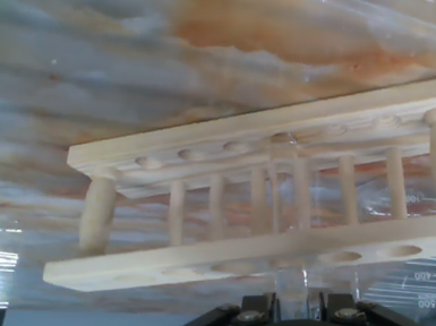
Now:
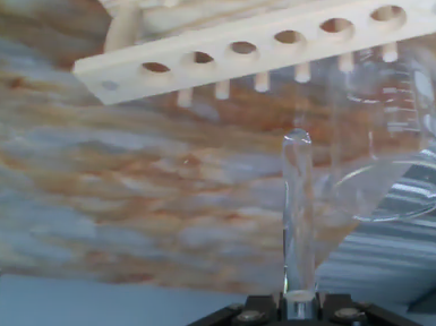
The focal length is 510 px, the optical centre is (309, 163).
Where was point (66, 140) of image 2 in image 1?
[63, 237]
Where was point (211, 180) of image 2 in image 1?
hidden
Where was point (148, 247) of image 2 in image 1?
[156, 294]
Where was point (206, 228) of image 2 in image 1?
[215, 283]
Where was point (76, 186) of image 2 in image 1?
hidden
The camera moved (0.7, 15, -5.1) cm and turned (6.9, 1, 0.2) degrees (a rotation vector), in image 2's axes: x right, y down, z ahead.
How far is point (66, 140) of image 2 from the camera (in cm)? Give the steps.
In image 1: (63, 237)
Lens distortion: small
Without the rotation = (63, 237) rotated by (-6.9, -1, -0.2) degrees = (46, 303)
Parallax in y = 303 - 140 = 163 px
Pixels from centre = 303 - 163 = 140 px
Depth = (focal length × move down - pixels from centre × move ahead) / parallax = (510 × 15 - 140 × (-5.1)) / 163 = (7650 - (-714)) / 163 = 8364 / 163 = 51.3 cm
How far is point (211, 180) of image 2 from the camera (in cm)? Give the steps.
In image 1: hidden, so can't triangulate
Depth ≈ 59.8 cm
